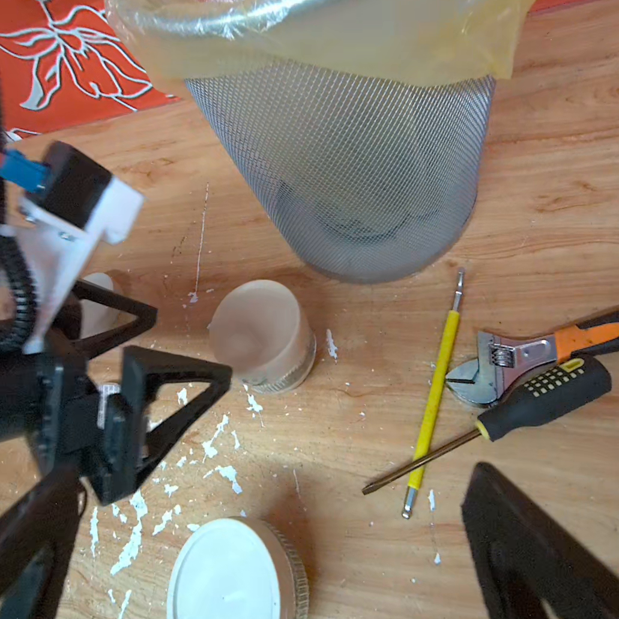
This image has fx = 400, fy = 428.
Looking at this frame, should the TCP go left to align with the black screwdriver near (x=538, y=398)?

no

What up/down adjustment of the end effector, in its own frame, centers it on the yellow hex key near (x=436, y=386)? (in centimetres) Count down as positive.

+15.0

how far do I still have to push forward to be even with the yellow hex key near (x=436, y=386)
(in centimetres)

19.2

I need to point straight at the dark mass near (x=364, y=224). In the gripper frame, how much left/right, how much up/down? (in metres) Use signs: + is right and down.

(+0.083, +0.057)

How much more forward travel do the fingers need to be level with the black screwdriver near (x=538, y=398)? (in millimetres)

157

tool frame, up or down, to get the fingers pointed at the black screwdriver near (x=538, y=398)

down

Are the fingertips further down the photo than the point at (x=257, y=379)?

yes

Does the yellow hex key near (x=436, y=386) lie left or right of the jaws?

right

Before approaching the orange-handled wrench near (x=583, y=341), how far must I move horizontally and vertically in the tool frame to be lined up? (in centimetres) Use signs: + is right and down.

(+23.9, +10.7)

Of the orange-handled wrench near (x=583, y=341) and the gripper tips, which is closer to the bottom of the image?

the gripper tips

